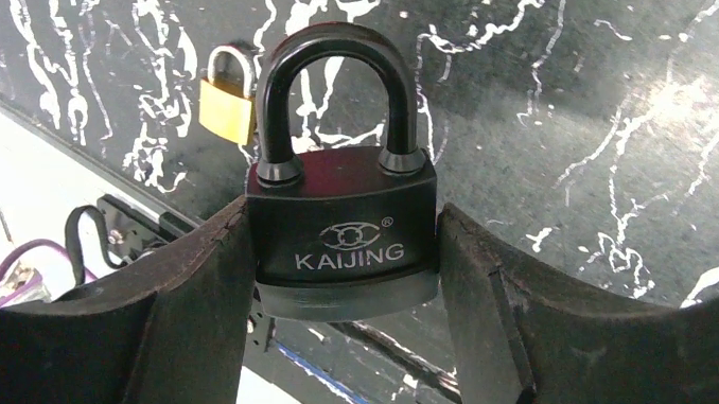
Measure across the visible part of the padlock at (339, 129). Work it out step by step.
Physical size ≈ 8.3 cm
Edges: (337, 22), (344, 319)
Size in the image = √((344 − 337)² + (319 − 22)²) = 297 px
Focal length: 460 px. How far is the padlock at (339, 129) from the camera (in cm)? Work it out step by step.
Depth = focal length × physical size / size in the image = 460 × 8.3 / 297 = 12.9 cm
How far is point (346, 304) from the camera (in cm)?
13.2
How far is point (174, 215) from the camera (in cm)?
37.4
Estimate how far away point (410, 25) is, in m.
0.205
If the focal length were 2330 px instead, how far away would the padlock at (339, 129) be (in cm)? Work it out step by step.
Depth = focal length × physical size / size in the image = 2330 × 8.3 / 297 = 65.1 cm
